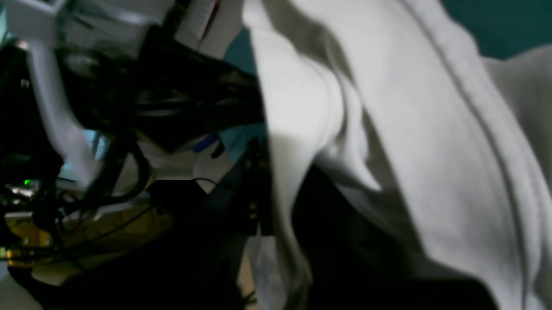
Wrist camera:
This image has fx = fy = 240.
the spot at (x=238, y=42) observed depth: 16.1 inches
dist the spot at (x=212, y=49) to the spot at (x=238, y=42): 5.2 inches
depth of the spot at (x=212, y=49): 20.3 inches
